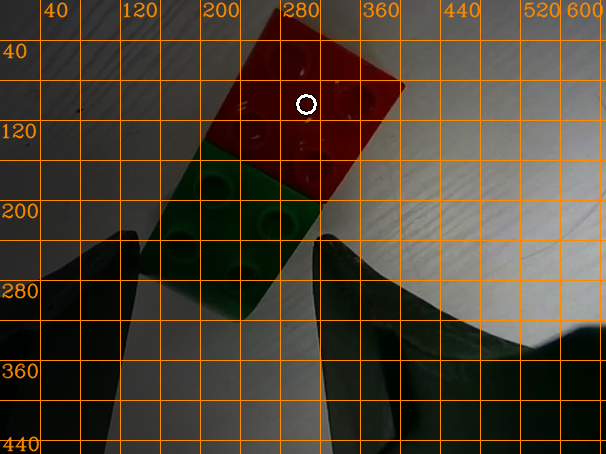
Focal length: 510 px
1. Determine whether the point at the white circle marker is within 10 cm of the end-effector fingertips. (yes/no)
Yes.
